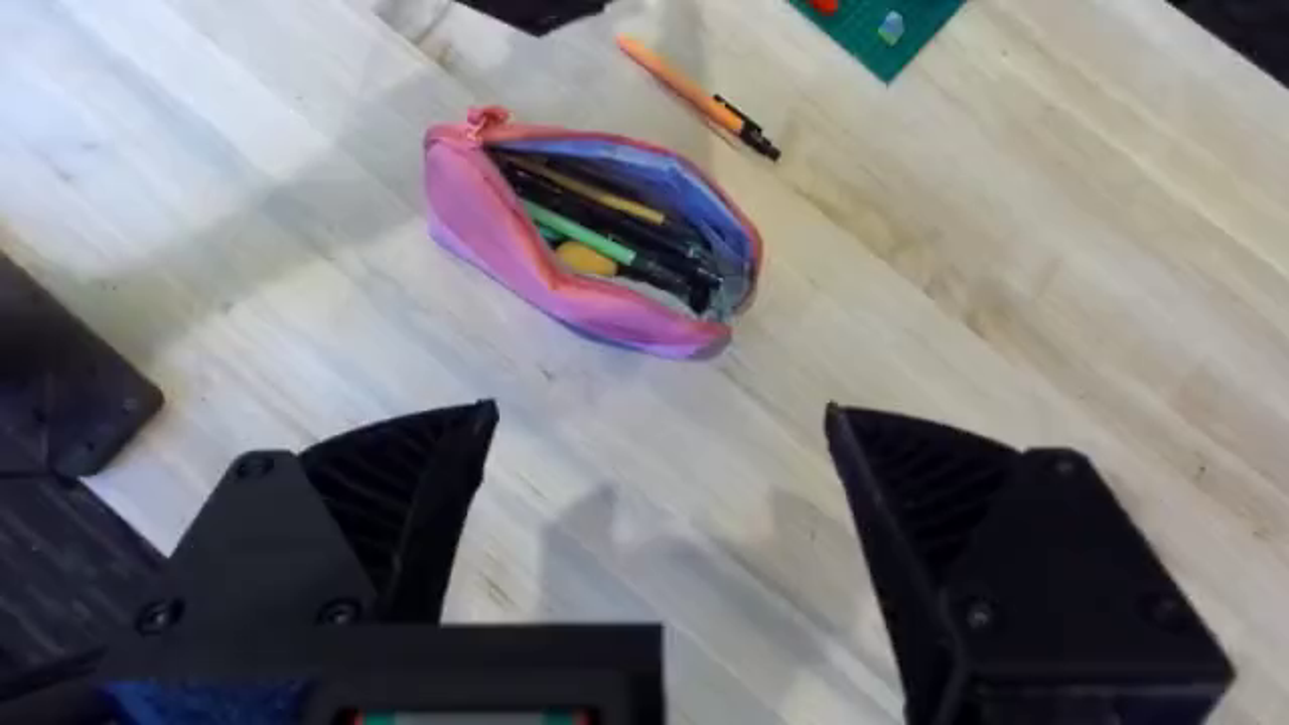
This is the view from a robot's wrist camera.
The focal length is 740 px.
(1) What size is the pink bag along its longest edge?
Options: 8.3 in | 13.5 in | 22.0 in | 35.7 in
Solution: 8.3 in
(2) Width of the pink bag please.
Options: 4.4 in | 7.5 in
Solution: 4.4 in
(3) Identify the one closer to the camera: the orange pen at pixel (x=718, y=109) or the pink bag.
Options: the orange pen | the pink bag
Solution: the pink bag
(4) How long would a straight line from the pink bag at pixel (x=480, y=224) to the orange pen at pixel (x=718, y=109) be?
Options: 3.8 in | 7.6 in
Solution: 7.6 in
